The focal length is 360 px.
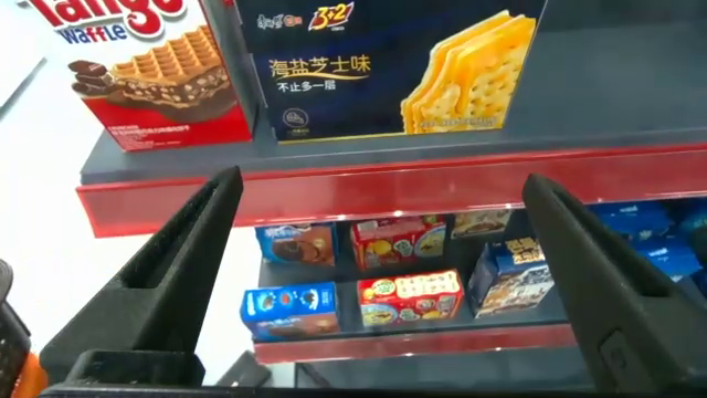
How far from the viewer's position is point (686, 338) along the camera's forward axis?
0.069m

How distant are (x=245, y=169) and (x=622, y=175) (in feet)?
0.785

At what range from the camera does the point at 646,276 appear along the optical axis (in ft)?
0.273

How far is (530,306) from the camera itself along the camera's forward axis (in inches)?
20.34

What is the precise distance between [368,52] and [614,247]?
144 millimetres

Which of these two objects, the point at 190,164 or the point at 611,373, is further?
the point at 190,164

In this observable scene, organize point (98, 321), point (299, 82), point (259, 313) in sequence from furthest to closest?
point (259, 313)
point (299, 82)
point (98, 321)

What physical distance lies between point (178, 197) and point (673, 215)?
2.062 ft

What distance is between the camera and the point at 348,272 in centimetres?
57.7

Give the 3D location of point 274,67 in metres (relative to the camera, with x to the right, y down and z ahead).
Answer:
(-0.043, -0.071, 0.193)

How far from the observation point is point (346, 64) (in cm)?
19.3

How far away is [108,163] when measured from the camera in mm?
231

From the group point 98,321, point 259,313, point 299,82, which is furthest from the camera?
point 259,313

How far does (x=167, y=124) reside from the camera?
0.223 m

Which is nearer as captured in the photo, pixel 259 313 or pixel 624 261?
pixel 624 261

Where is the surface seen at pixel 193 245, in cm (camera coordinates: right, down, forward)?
(-4.1, 1.1, 9.1)

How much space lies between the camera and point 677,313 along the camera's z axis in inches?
2.91

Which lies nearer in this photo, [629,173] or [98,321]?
[98,321]

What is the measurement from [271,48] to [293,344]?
0.435 meters

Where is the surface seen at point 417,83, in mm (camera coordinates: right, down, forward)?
(35, -66, 204)

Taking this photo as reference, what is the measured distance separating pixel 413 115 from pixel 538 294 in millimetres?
384

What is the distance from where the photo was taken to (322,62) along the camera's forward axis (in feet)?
0.629

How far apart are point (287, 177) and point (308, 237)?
32.9 cm
